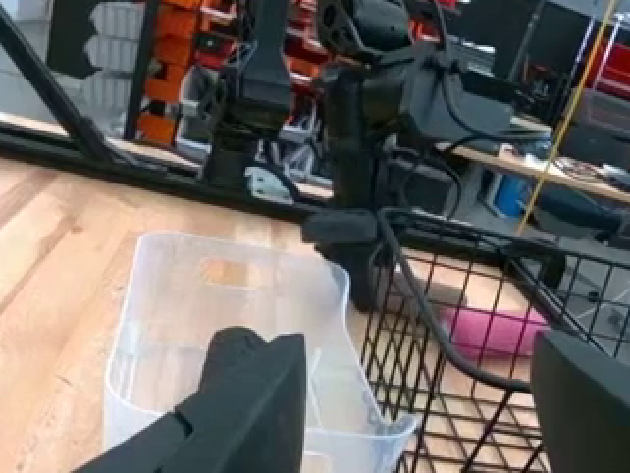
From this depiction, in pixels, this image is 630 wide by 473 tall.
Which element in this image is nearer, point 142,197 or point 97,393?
point 97,393

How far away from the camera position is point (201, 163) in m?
0.82

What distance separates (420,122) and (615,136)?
2.81 meters

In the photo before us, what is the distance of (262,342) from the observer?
1.343ft

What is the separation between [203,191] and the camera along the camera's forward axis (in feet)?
2.50

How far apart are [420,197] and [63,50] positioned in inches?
136.95

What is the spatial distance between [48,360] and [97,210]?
0.28 m

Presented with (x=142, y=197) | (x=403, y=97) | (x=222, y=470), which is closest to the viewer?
(x=222, y=470)

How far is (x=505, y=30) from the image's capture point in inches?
167.10

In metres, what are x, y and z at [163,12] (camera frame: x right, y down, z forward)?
(-0.589, -0.878, 2.544)

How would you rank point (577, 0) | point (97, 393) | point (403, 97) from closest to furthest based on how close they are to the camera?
point (97, 393) < point (403, 97) < point (577, 0)

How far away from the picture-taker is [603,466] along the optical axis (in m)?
0.08

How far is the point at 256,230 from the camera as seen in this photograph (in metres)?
0.73

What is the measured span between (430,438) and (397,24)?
335mm

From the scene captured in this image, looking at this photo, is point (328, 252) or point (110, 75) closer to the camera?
point (328, 252)

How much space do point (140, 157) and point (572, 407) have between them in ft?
2.52

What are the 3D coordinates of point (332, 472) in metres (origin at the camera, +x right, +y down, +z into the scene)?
(0.008, 0.104, 0.279)

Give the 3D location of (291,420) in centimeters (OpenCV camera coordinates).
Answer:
(-0.3, 2.6, 8.9)

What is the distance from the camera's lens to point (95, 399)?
382mm

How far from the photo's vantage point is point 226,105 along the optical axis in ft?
2.31

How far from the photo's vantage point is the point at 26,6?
13.448 ft

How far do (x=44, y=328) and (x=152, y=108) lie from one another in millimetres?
2393

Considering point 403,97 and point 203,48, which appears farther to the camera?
point 203,48
